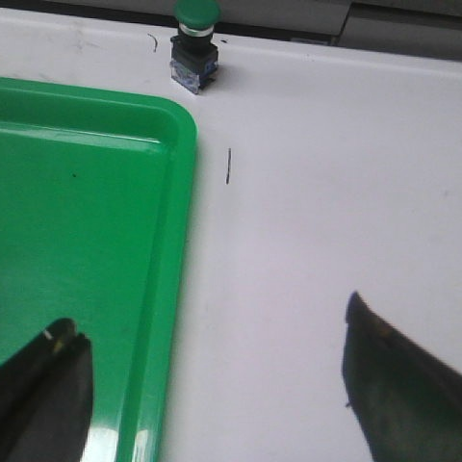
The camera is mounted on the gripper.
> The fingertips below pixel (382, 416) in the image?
no
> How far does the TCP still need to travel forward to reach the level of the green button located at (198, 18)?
32.1 centimetres
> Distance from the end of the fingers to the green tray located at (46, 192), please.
29.1 centimetres
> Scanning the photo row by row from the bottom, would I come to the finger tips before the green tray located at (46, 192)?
yes
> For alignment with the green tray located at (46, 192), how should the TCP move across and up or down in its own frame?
left by 12.9 centimetres / down by 3.9 centimetres
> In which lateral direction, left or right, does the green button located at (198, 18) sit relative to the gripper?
left
